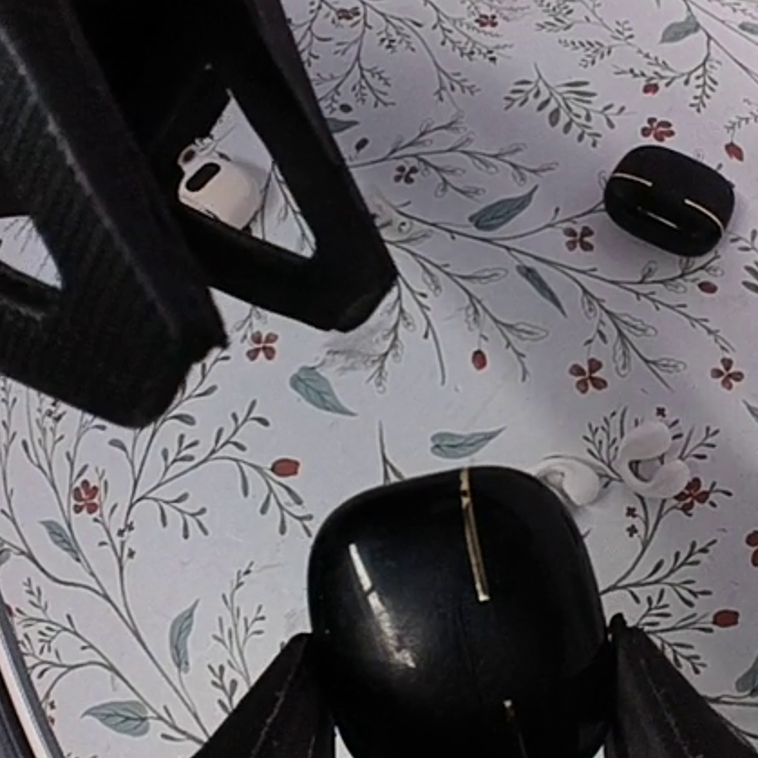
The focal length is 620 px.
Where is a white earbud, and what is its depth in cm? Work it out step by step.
Pixel: (570, 476)
Edge pixels: (547, 460), (597, 496)
Span in the image = sqrt((597 - 547)^2 + (496 - 460)^2) = 62 px
Physical span ≈ 2.2 cm
Distance = focal length * physical span / span in the image = 620 * 2.2 / 62 = 22.0 cm
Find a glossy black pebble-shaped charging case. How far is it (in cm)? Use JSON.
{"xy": [462, 675], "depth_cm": 7.9}
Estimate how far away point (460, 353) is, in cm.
23.8
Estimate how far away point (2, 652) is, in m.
0.203
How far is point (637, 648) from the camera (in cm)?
8.3
